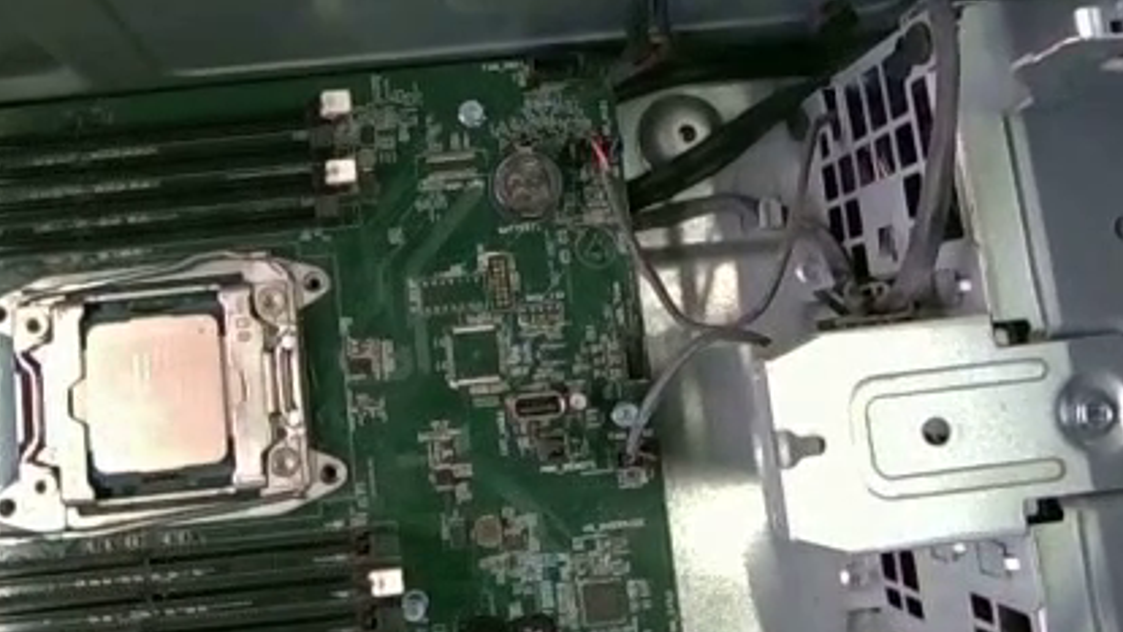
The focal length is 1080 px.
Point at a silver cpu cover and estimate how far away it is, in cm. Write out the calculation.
Location: (158, 375)
Edges: (16, 405), (303, 381)
Apparent span = sqrt((303 - 16)^2 + (405 - 381)^2) = 288 px
Actual span ≈ 8.3 cm
Depth = focal length * actual span / apparent span = 1080 * 8.3 / 288 = 31.1 cm
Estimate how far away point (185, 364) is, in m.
0.309
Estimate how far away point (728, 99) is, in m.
0.348
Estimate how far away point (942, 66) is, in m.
0.233
